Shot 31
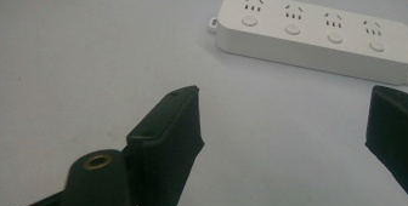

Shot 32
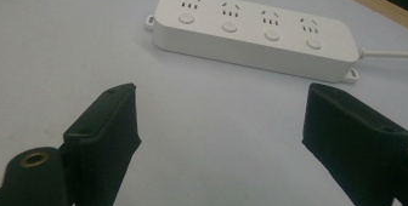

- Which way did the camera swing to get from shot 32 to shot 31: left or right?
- Left
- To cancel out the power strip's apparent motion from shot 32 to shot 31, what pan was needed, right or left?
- Right
